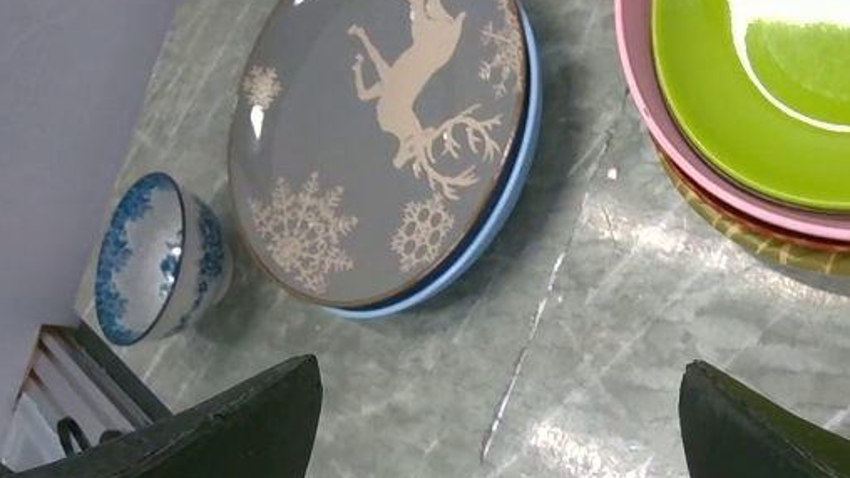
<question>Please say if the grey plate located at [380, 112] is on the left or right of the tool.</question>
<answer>left</answer>
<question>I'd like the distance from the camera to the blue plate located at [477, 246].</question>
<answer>302 millimeters</answer>
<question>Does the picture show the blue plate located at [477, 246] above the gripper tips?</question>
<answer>yes</answer>
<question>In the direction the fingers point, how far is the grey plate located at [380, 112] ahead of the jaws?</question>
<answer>232 millimeters</answer>
